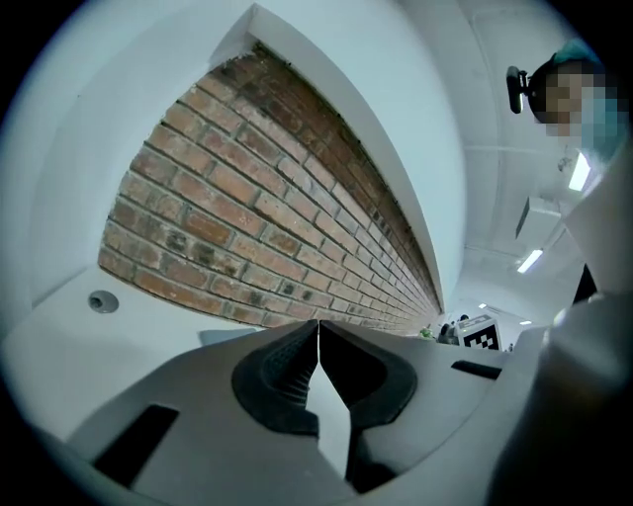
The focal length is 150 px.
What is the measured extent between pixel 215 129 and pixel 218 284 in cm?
37.1

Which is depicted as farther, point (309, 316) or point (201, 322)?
point (309, 316)

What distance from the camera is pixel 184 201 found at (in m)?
0.253

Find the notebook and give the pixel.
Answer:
(226, 335)

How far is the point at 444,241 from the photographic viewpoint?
3.160 feet

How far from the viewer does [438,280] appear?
1311 mm

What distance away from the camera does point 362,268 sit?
649 millimetres

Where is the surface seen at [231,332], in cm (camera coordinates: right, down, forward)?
(-22.5, 21.6, 33.6)

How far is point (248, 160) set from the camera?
0.308 meters

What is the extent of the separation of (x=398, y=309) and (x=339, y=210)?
40.21 inches

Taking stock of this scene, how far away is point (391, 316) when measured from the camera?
1.031 metres

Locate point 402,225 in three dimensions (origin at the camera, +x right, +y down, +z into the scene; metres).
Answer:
(0.482, -0.144, 0.775)

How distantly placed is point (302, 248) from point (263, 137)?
0.323 metres

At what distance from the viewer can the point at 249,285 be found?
38.4 centimetres

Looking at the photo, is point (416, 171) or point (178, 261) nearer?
point (178, 261)

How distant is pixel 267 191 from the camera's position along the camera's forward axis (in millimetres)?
354

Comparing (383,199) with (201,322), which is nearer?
(201,322)

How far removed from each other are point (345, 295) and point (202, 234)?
562 mm
